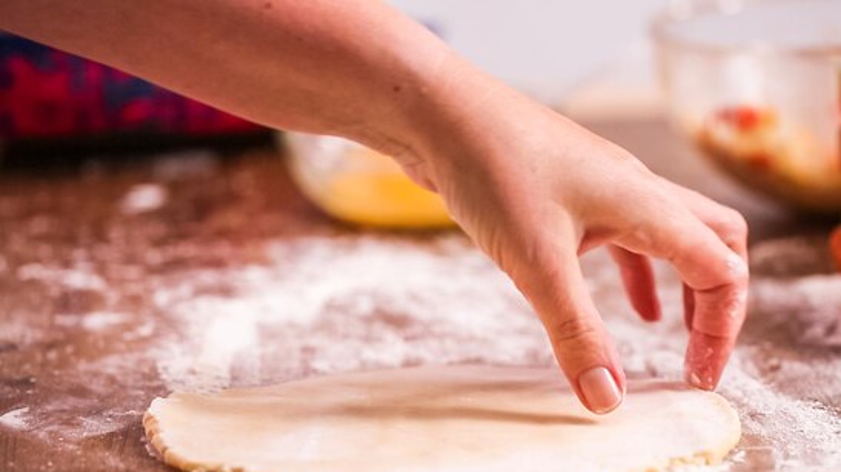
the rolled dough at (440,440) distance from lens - 882 mm.
